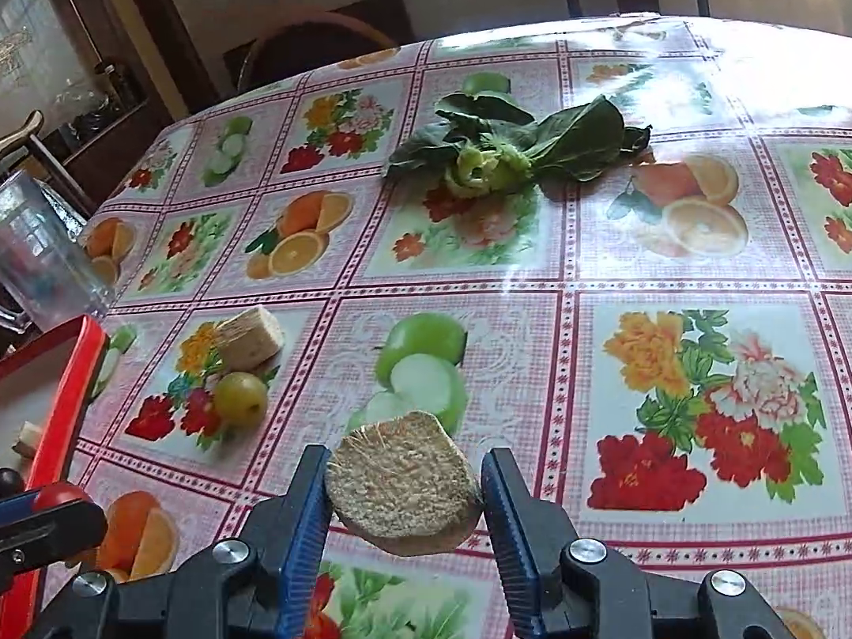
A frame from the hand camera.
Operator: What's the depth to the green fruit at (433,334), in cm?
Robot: 22.5 cm
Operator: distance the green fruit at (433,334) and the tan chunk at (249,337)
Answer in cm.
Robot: 9.1 cm
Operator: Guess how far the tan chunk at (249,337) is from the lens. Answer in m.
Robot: 0.235 m
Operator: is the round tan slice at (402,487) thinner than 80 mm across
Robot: yes
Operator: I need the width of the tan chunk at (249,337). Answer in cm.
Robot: 3.4 cm
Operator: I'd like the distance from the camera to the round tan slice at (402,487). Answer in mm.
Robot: 110 mm
